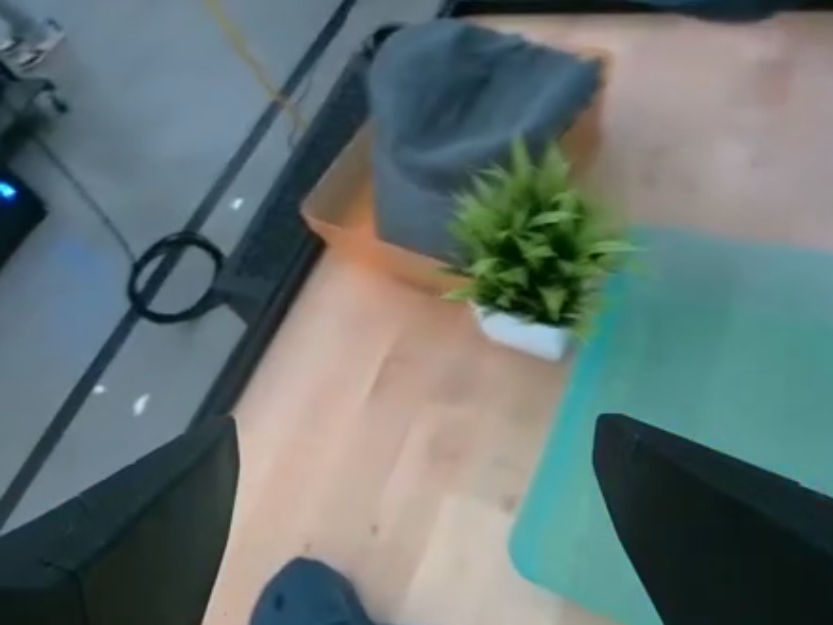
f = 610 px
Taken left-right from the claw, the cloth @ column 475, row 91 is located 86 millimeters right.
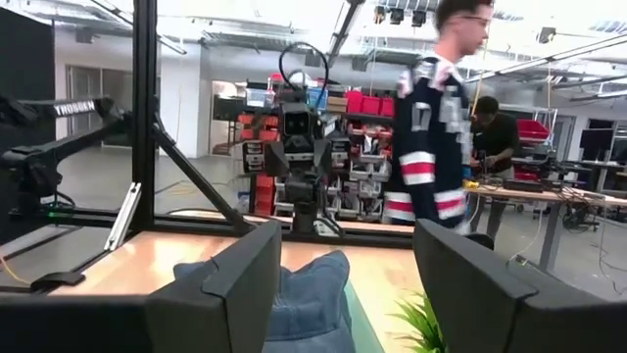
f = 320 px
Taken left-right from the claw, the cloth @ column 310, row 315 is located 15 millimeters left.
